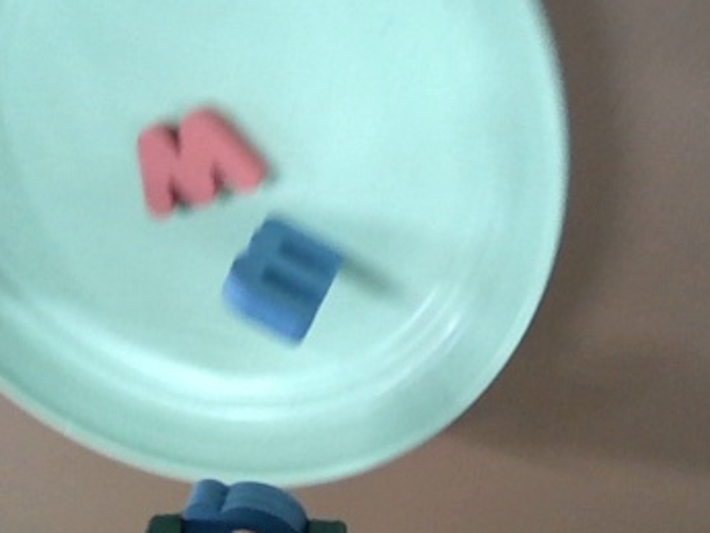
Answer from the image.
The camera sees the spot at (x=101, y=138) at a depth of 9 in.
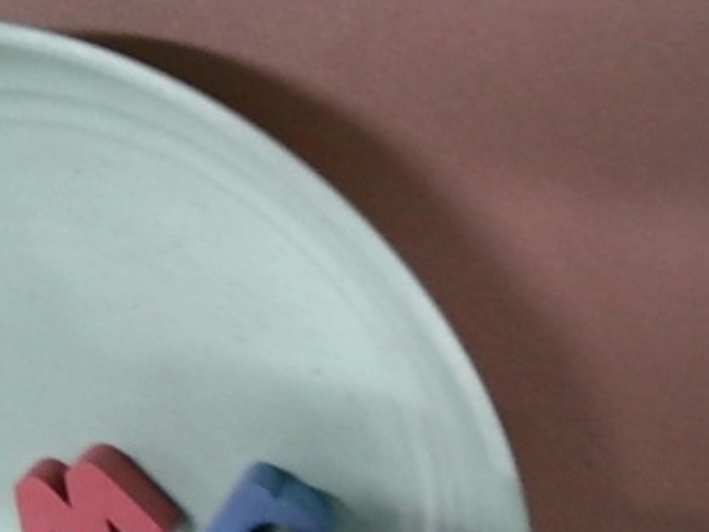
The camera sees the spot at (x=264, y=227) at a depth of 6 in.
